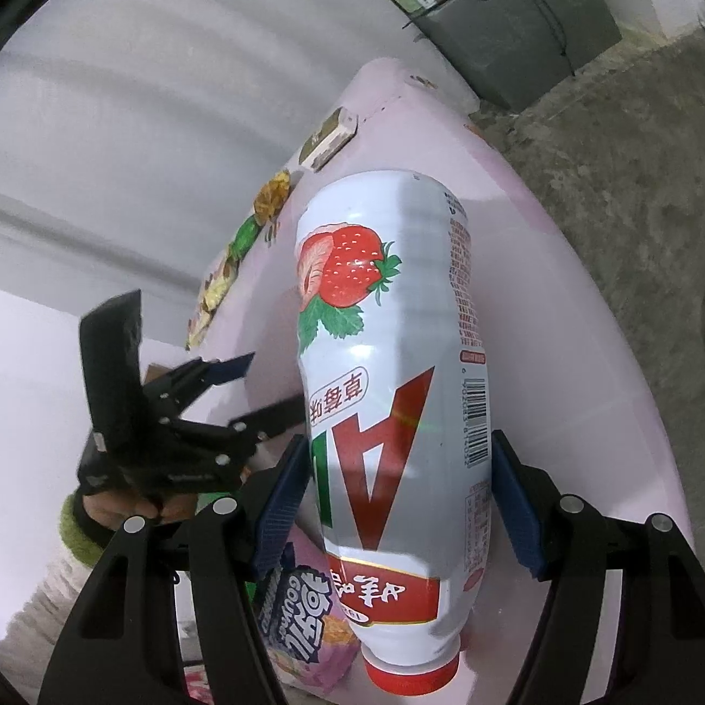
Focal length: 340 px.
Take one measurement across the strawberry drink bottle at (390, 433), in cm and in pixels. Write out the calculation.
Real size ≈ 5.3 cm
Opposite edges: (311, 444), (489, 420)
Apparent size = √((489 - 311)² + (444 - 420)²) = 180 px
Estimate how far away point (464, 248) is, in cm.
10.8
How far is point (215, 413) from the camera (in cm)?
38.3
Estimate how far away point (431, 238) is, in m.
0.096
